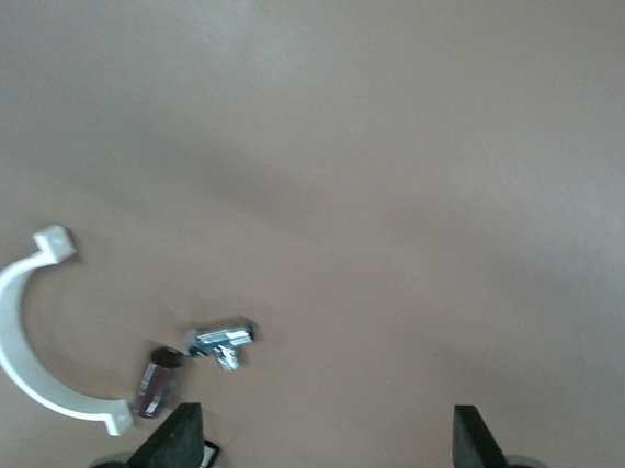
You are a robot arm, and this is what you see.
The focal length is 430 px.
Q: Tell me which way, left or right, the TCP should go for the white curved clip at <21, 350>.
A: Left
Q: How far must the end effector move forward until its tips are level with the white curved clip at <21, 350>?
A: Roughly 23.1 cm
